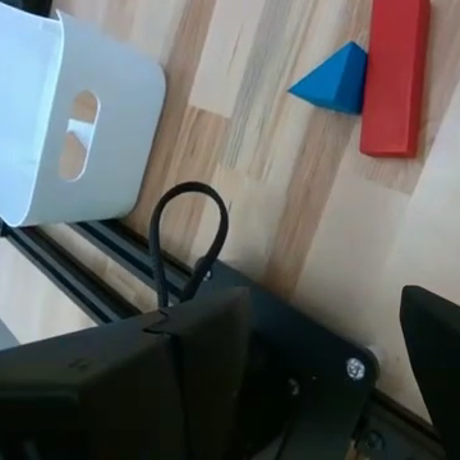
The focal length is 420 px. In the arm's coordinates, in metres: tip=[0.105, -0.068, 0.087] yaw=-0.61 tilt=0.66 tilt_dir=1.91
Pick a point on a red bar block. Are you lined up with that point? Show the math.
Red bar block: pixel (400, 21)
Spot straight below the gripper: (428, 277)
Error right in the image ≈ -0.008 m
Error up in the image ≈ 0.121 m
Image right, in the arm's axes = (cos(yaw), sin(yaw)) = (cos(-0.61), sin(-0.61)) = (0.820, -0.573)
Image up, in the arm's axes = (-sin(yaw), cos(yaw)) = (0.573, 0.820)
Move = error right × image right + error up × image up = -0.008 × (0.820, -0.573) + 0.121 × (0.573, 0.820) = (0.063, 0.104) m
New position = tip + move = (0.105, -0.068) + (0.063, 0.104) = (0.168, 0.036) m
Length of the move = √(0.063² + 0.104²) = 0.122 m
Lined up (within 0.02 m)? 0.122 ≥ 0.02, so no
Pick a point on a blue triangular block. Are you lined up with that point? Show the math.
Blue triangular block: pixel (331, 87)
Spot straight below the gripper: (428, 277)
Error right in the image ≈ -0.037 m
Error up in the image ≈ 0.091 m
Image right, in the arm's axes = (cos(yaw), sin(yaw)) = (cos(-0.61), sin(-0.61)) = (0.820, -0.573)
Image up, in the arm's axes = (-sin(yaw), cos(yaw)) = (0.573, 0.820)
Move = error right × image right + error up × image up = -0.037 × (0.820, -0.573) + 0.091 × (0.573, 0.820) = (0.022, 0.096) m
New position = tip + move = (0.105, -0.068) + (0.022, 0.096) = (0.127, 0.028) m
Length of the move = √(0.022² + 0.096²) = 0.098 m
Lined up (within 0.02 m)? 0.098 ≥ 0.02, so no
